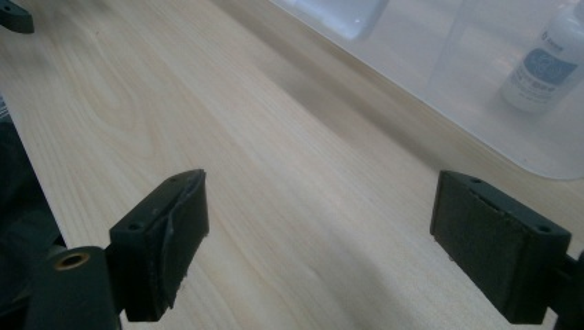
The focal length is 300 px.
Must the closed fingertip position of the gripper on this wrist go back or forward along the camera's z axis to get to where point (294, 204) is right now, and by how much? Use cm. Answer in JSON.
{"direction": "forward", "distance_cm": 5.3}

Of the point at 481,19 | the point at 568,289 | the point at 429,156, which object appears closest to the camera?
the point at 568,289

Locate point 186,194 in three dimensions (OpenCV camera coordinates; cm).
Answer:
(-2.9, 0.8, 8.2)

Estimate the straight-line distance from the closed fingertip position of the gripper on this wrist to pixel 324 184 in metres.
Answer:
0.058

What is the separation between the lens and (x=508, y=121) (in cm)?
17.9

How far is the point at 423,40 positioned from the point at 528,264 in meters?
0.194

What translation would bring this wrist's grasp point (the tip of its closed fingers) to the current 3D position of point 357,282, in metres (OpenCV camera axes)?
(0.023, 0.050, 0.031)

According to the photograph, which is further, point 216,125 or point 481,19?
point 481,19

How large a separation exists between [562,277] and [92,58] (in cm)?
30.0

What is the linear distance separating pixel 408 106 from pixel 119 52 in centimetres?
22.5

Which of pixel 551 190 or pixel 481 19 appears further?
pixel 481 19

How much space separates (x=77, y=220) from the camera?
0.565ft

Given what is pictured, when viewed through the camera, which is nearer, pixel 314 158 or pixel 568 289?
pixel 568 289

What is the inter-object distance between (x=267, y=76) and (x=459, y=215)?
0.163 metres

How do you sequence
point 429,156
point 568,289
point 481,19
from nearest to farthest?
point 568,289 < point 429,156 < point 481,19

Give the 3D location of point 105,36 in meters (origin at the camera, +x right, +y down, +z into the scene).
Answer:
(-0.157, -0.109, 0.251)

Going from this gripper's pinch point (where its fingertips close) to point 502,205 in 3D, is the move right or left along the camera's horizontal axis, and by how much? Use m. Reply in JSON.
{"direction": "right", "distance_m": 0.043}

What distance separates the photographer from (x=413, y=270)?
14.4 centimetres

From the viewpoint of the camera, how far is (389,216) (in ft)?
0.516

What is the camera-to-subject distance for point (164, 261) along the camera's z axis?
68 millimetres

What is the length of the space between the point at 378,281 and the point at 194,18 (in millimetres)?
244

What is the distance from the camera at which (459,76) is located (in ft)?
0.652

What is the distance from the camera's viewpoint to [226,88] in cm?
21.1

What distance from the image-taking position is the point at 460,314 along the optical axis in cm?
13.3

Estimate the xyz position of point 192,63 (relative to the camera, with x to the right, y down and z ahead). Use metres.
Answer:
(-0.075, -0.077, 0.226)

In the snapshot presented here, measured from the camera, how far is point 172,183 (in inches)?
3.37

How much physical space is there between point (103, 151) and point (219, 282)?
11.9cm
